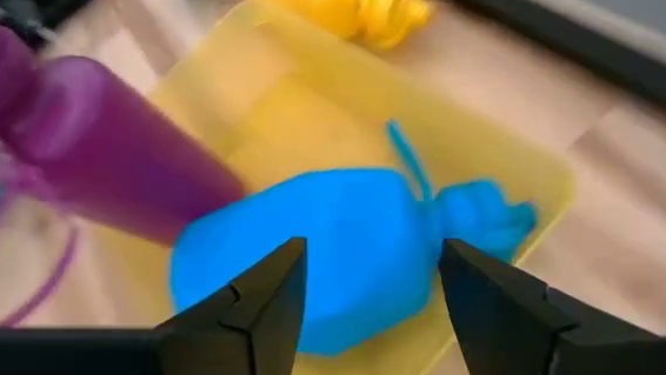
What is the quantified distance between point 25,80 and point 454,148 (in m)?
0.23

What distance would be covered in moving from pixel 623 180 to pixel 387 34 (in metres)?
0.17

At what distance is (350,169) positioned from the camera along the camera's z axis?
204mm

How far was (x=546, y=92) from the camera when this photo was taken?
0.25 metres

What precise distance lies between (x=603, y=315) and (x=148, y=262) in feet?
0.98

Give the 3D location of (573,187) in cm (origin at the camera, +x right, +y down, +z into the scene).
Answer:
(14.0, 0.0, 22.0)

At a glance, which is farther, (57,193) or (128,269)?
(128,269)

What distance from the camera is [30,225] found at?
35.5 centimetres

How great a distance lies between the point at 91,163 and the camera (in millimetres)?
174

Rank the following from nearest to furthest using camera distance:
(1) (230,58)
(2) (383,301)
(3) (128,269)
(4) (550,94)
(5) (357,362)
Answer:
1. (2) (383,301)
2. (5) (357,362)
3. (4) (550,94)
4. (3) (128,269)
5. (1) (230,58)

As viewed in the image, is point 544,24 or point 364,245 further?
point 544,24

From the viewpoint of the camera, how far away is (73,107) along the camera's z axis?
0.17 metres

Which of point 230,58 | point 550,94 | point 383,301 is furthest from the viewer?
point 230,58

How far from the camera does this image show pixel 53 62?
0.572 ft

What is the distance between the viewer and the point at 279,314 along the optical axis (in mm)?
76

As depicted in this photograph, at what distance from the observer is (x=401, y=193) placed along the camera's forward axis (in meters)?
0.19

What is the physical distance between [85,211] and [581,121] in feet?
0.95

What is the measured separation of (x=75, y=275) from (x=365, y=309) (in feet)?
0.86

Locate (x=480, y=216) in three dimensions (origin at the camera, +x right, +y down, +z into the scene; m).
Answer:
(0.069, 0.014, 0.179)

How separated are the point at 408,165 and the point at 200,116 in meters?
0.20

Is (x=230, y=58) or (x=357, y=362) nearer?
(x=357, y=362)

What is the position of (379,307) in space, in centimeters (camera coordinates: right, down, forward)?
(2.1, 5.5, 17.6)

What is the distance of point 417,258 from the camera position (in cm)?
17.6
